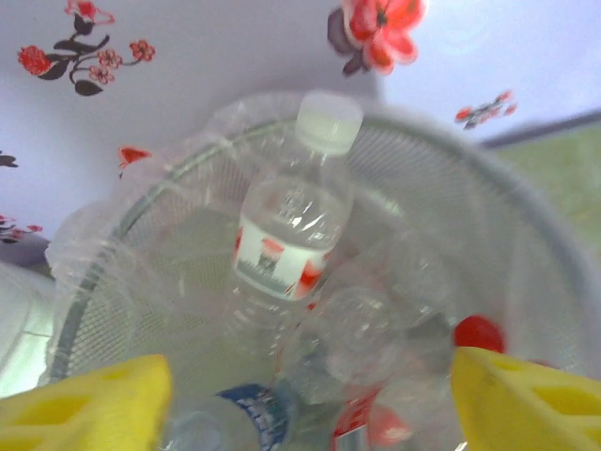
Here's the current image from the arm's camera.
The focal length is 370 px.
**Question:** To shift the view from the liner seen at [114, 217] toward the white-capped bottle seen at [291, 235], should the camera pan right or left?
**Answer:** Right.

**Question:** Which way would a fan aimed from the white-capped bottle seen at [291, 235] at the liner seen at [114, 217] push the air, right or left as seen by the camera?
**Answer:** Left.

